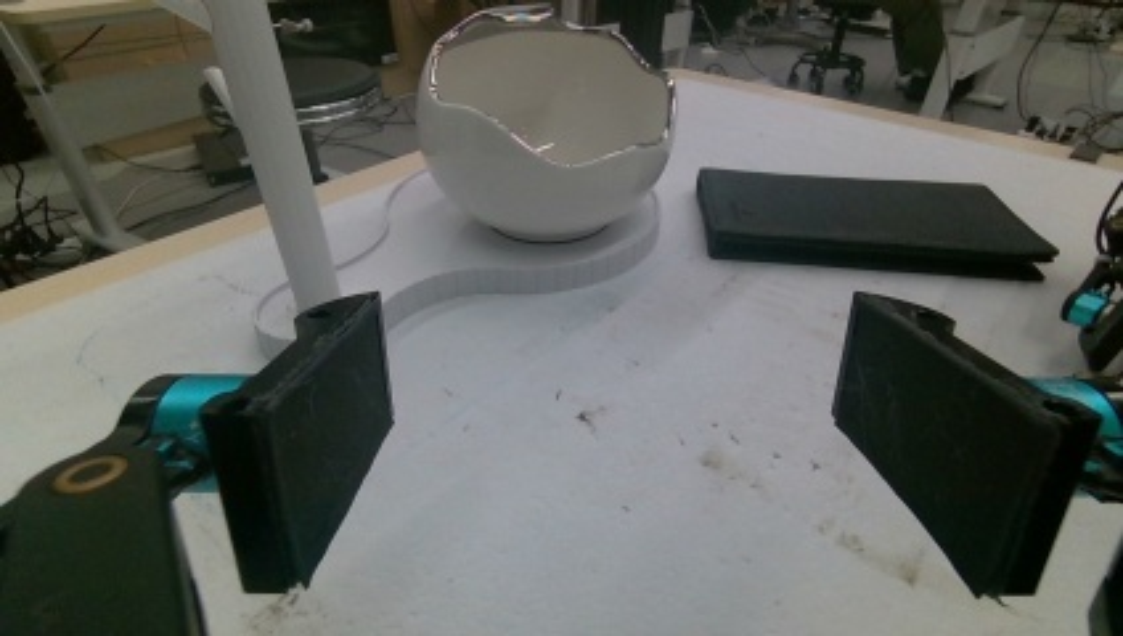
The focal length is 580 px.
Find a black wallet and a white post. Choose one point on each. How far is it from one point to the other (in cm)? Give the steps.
Black wallet: pixel (870, 223), depth: about 33.1 cm
White post: pixel (282, 147), depth: about 21.5 cm
Difference in the image plane: about 28.4 cm
Depth difference = 33.1 - 21.5 = 11.6 cm
Total distance = sqrt(difference in the image plane^2 + depth difference^2) = sqrt(28.4^2 + 11.6^2) = 30.7 cm
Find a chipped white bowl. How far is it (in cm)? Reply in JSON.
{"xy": [546, 120], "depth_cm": 35.0}
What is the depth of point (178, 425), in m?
0.070
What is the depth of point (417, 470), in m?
0.208
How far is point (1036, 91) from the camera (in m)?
2.868
